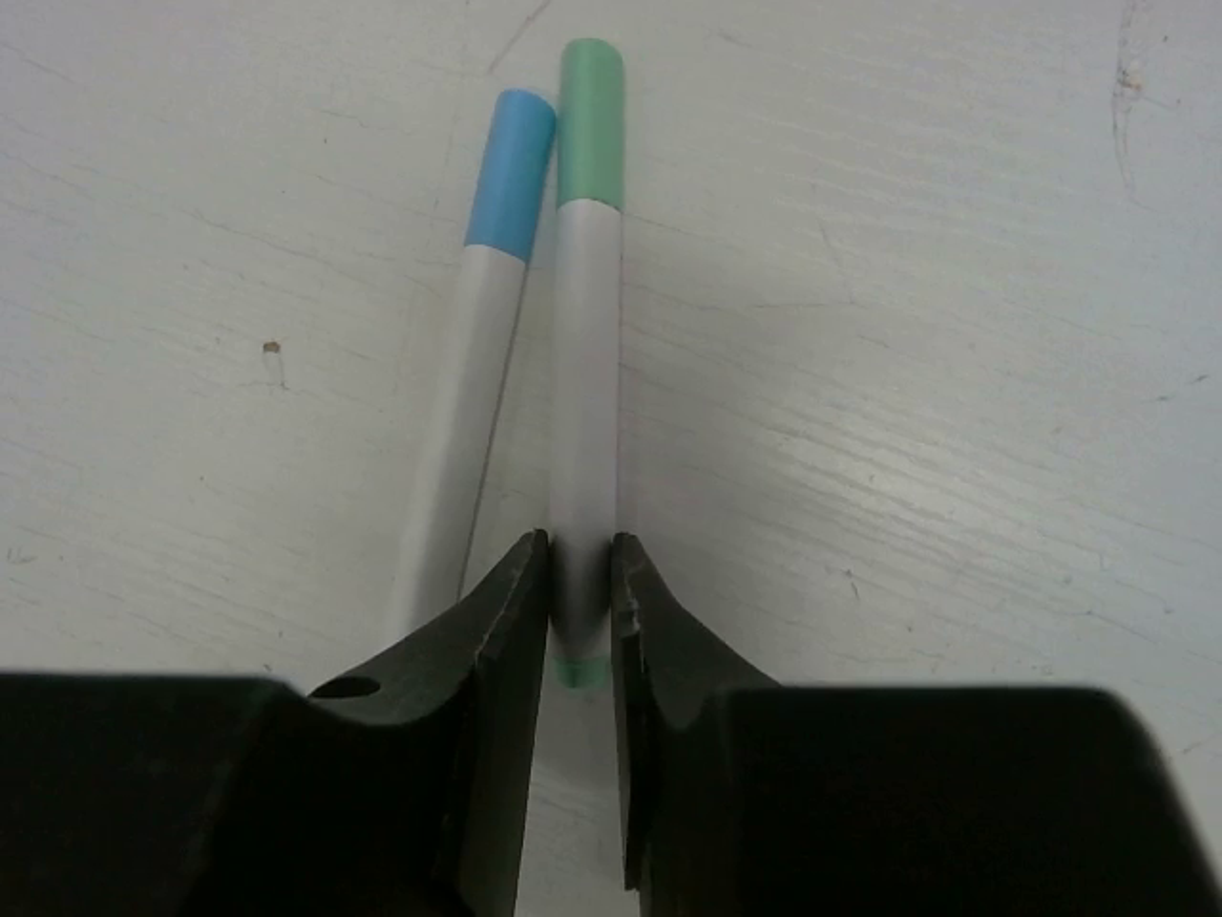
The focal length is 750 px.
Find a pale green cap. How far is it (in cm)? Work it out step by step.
Location: (592, 65)
Opposite edges: (590, 39), (590, 197)
Apparent size = 197 − 39 = 158 px
True size ≈ 3.1 cm
Distance from the camera = focal length × true size ÷ apparent size = 750 × 3.1 ÷ 158 = 14.7 cm
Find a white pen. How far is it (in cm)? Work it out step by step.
Location: (434, 549)
Opposite edges: (442, 363), (504, 375)
Apparent size = √((504 − 442)² + (375 − 363)²) = 63 px
True size ≈ 1.3 cm
Distance from the camera = focal length × true size ÷ apparent size = 750 × 1.3 ÷ 63 = 15.5 cm
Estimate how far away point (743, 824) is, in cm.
3.1
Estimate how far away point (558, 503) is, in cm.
14.5
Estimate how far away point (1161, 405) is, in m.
0.14
